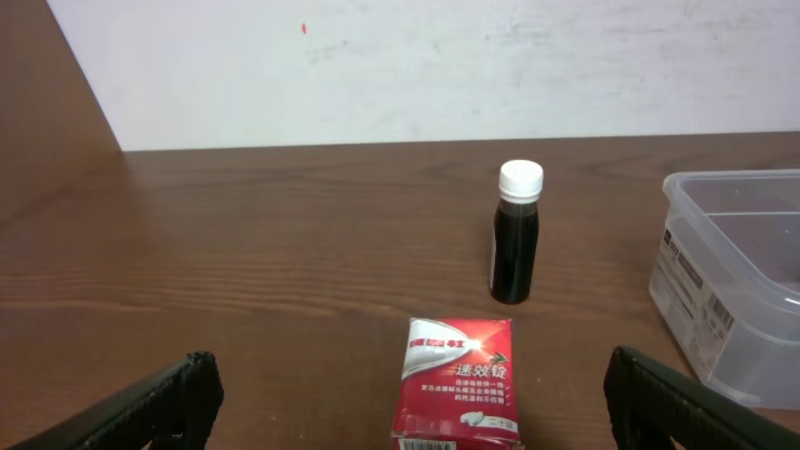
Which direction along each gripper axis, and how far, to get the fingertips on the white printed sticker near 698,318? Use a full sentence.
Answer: Using the gripper's own axes, the move from the fingertips to the white printed sticker near 698,318 is 0.194 meters to the right, 0.098 meters down and 0.140 meters forward.
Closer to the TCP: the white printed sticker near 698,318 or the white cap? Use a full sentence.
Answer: From the fingertips, the nearer of the white printed sticker near 698,318 and the white cap is the white cap.
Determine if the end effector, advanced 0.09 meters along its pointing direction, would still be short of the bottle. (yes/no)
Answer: yes
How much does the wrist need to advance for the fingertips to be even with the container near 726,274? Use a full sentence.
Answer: The axial distance from the jaws to the container near 726,274 is 0.124 meters.
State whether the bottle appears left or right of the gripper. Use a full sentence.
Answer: To line up with the bottle, the gripper must shift right.
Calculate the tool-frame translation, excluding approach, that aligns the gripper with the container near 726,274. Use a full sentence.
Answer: The in-plane displacement from the gripper axis to the container near 726,274 amounts to 0.187 meters to the right and 0.054 meters down.
